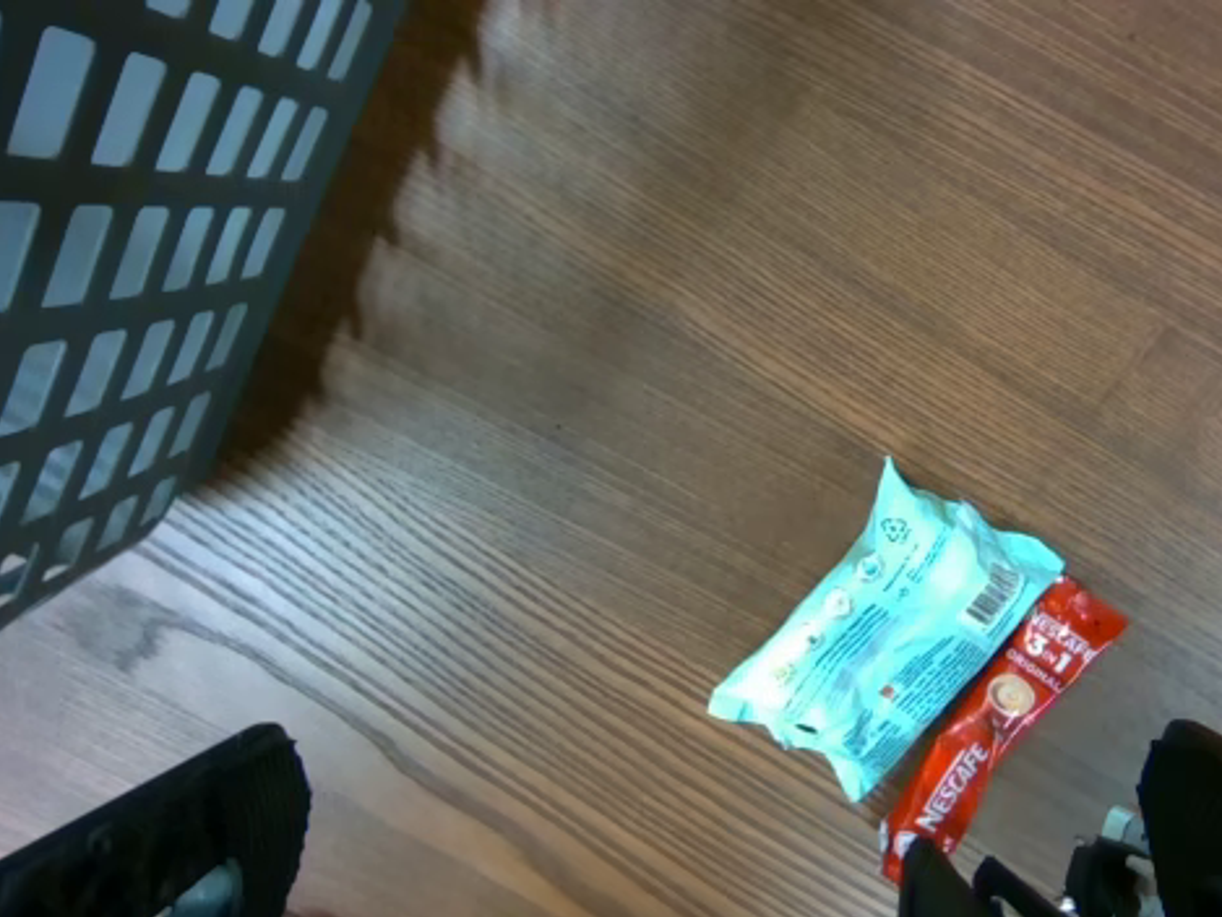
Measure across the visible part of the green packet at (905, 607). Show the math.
Actual size ≈ 12.1 cm
Opposite edges: (801, 748), (976, 512)
Size in pixels = √((976 - 801)² + (748 - 512)²) = 294 px
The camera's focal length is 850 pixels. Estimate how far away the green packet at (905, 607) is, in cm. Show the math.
Depth = focal length · actual size / size in pixels = 850 · 12.1 / 294 = 35.0 cm
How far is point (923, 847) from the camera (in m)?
0.333
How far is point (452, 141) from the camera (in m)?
0.324
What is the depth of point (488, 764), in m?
0.385
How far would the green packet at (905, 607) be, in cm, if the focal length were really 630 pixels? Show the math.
Depth = focal length · actual size / size in pixels = 630 · 12.1 / 294 = 25.9 cm
